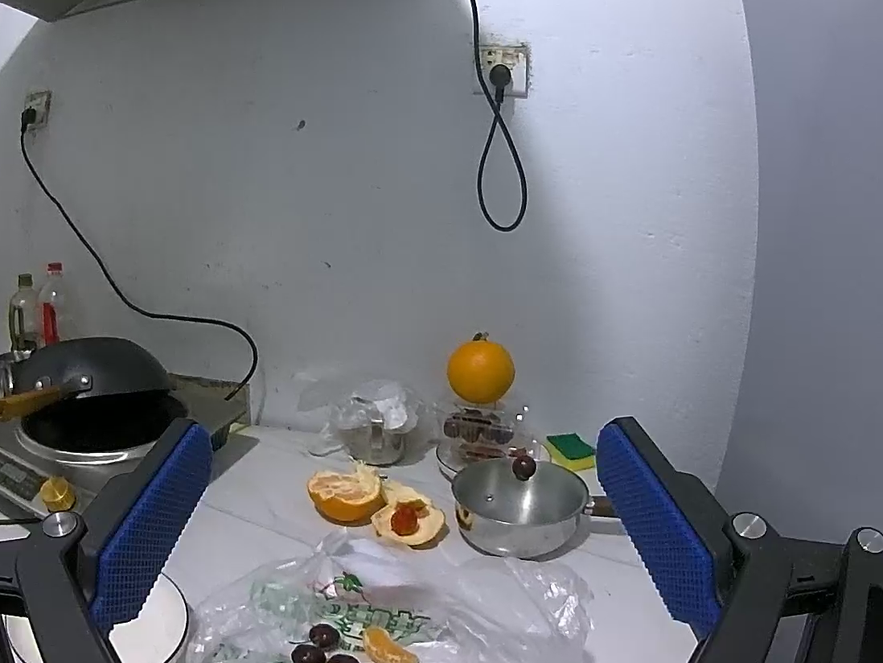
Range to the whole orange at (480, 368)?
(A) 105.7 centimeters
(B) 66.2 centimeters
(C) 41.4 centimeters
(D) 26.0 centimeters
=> B
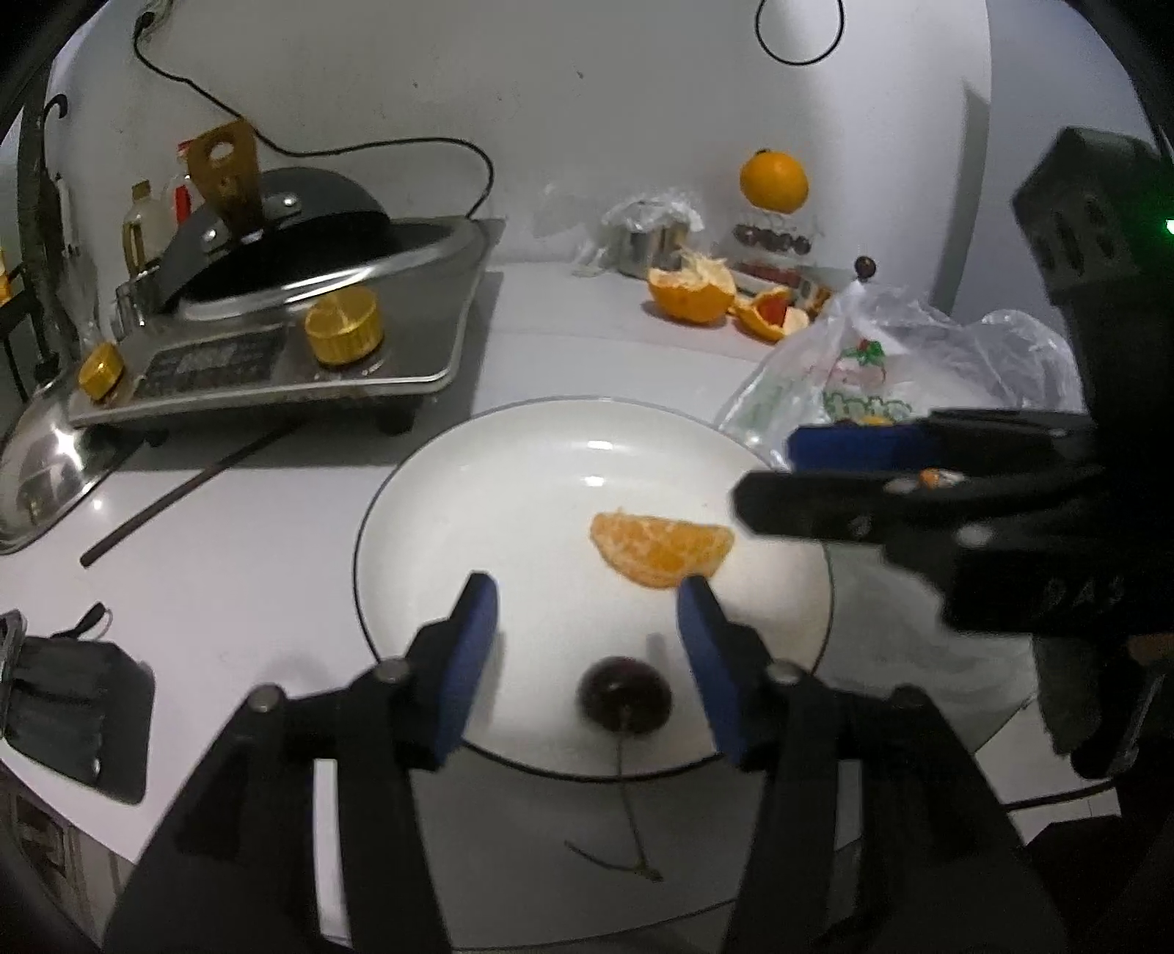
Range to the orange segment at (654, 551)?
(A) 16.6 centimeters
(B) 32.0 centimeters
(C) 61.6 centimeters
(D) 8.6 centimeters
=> A
